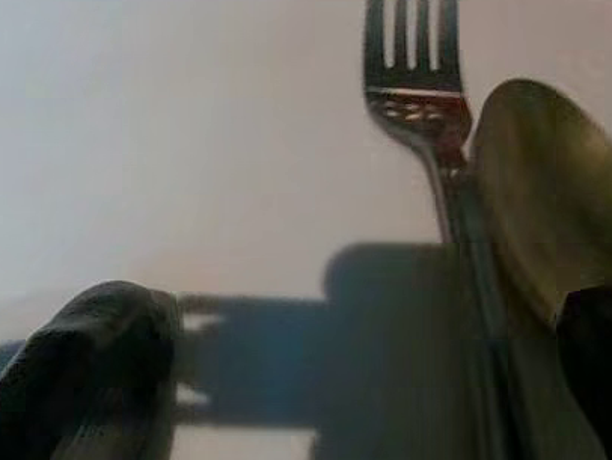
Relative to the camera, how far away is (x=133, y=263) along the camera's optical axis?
10.9cm

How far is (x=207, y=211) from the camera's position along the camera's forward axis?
117 millimetres

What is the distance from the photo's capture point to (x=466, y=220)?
11.5cm

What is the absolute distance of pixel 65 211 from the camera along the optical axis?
113 millimetres

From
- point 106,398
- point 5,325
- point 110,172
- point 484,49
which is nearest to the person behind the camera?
point 106,398

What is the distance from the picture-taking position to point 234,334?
0.342 ft

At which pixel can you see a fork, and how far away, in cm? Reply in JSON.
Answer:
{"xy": [422, 55], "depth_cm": 15.0}

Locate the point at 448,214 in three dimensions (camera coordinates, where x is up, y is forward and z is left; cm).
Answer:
(0.3, 11.9, -2.8)

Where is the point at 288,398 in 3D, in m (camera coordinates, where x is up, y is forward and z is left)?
(-0.028, 0.099, 0.003)

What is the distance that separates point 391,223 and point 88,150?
62 mm

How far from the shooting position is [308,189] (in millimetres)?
122

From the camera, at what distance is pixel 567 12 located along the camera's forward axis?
0.173m

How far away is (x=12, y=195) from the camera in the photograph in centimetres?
11.4

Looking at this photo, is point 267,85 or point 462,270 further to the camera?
point 267,85

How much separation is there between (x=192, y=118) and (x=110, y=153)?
0.062 feet

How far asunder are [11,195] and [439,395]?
0.084 m

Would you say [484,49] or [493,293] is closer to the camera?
[493,293]

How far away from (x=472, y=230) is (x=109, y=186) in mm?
69

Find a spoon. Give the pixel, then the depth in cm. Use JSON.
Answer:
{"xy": [573, 201], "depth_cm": 11.6}
